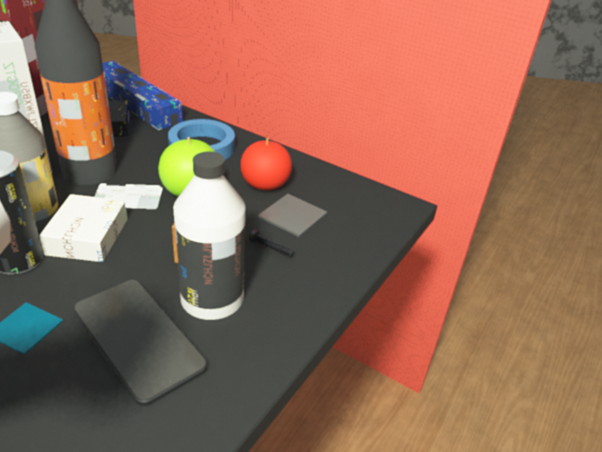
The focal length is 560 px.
> How far away does the bottle seen at <210, 240> sit from the point where this was shot?
540 mm
> please estimate depth for the bolt seen at <270, 243>
699 mm
> camera to point <217, 284> distance pls
576 mm
> So how far away from us is the can seen at <16, 206> in this picture?
592 mm
> What distance separates point <79, 83> from the camera?
703 mm
> Please tell me the depth of point <72, 248> as seen from the camera.
657 mm
